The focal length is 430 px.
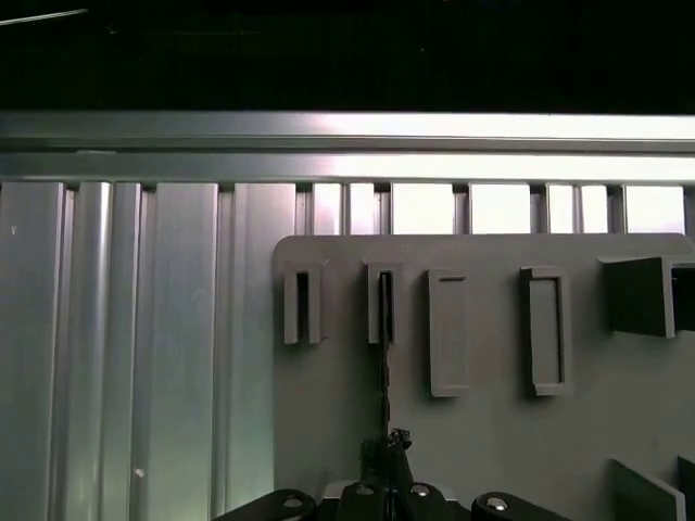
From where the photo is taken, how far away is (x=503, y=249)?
20.9cm

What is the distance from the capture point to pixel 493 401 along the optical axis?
0.205 metres

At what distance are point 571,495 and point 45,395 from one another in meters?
0.260

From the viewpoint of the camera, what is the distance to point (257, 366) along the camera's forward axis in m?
0.209

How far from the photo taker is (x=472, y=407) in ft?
0.674

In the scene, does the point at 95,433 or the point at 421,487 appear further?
the point at 95,433

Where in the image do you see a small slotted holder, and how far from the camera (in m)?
(382, 305), 0.183 m

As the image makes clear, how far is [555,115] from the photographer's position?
0.715 ft

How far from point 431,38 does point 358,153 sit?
37.08 inches

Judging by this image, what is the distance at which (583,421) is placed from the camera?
0.674ft

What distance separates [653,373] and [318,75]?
94.9 centimetres

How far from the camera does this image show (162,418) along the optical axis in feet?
0.686

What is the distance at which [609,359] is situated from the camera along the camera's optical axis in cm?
20.7

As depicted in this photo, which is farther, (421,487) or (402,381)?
(402,381)

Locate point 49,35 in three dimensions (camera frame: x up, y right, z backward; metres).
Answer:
(0.545, -0.699, -1.004)

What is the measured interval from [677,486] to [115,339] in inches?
11.01

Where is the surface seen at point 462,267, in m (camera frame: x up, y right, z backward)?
(-0.001, 0.056, -0.208)
